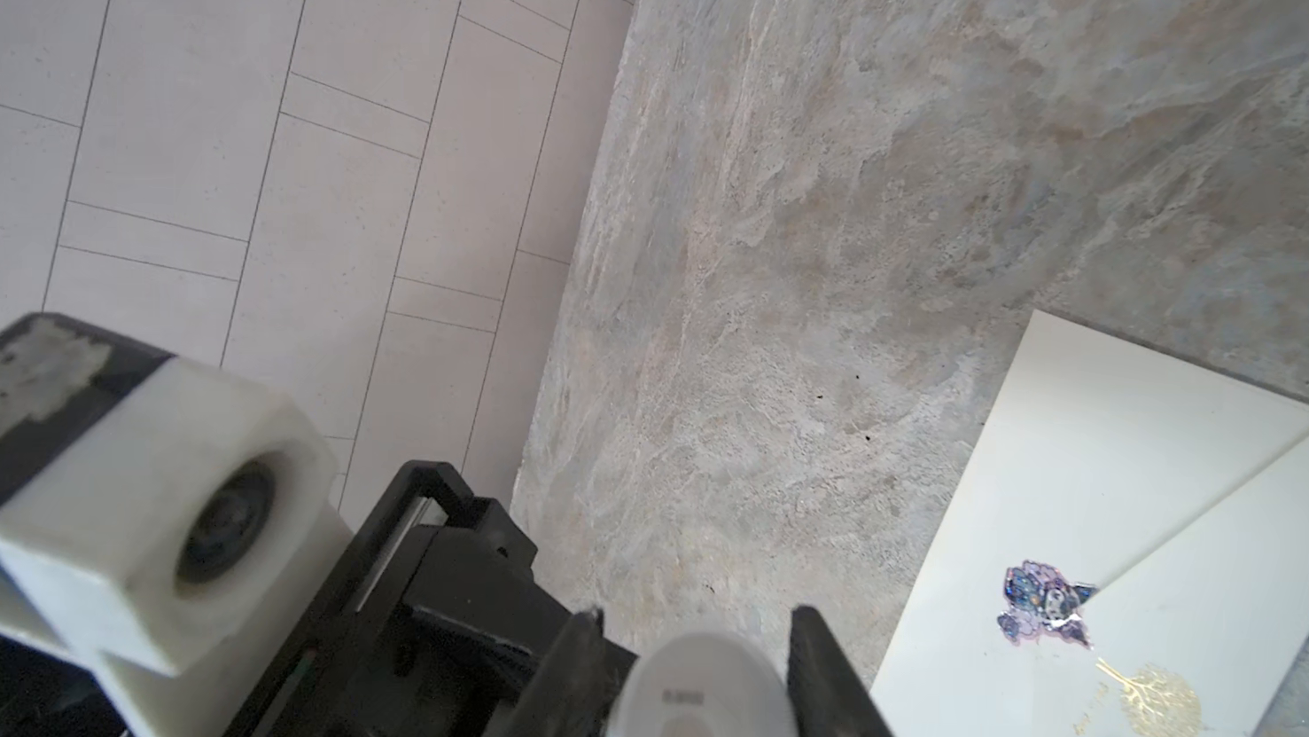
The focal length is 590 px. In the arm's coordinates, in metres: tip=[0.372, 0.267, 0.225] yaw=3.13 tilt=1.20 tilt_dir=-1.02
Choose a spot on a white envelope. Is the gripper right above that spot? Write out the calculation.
White envelope: pixel (1123, 445)
Spot straight below the gripper: (1154, 616)
Gap right in the image ≈ 0.006 m (measured in the arm's xy plane; from this camera angle, the point appears left of the landing spot)
Gap up in the image ≈ 0.054 m
Image right, in the arm's axes = (cos(yaw), sin(yaw)) = (cos(3.13), sin(3.13)) = (-1.000, 0.012)
Image up, in the arm's axes = (-sin(yaw), cos(yaw)) = (-0.012, -1.000)
Move = gap right × image right + gap up × image up = 0.006 × (-1.000, 0.012) + 0.054 × (-0.012, -1.000) = (-0.007, -0.054) m
Goal = tip + move = (0.372, 0.267) + (-0.007, -0.054) = (0.365, 0.213) m
Length of the move = √((-0.007)² + (-0.054)²) = 0.054 m
Lined up (within 0.02 m)? 0.054 ≥ 0.02, so no
